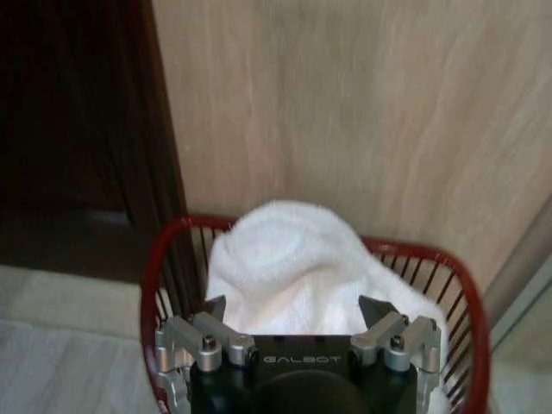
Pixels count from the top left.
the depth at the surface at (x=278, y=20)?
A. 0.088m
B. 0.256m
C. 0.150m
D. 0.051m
B. 0.256m
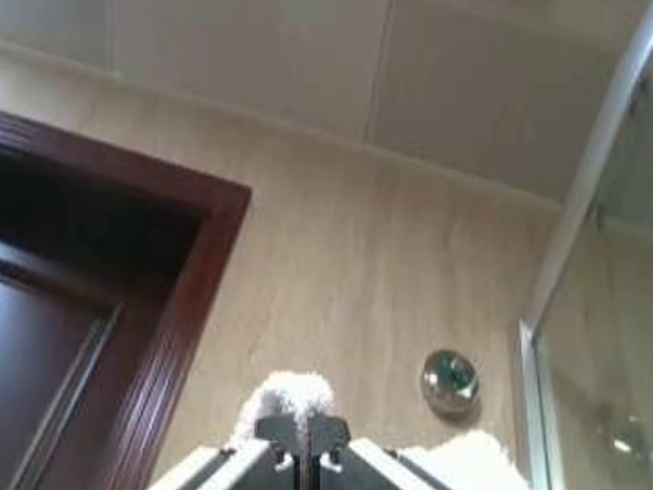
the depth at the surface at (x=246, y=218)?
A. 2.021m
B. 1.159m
B. 1.159m
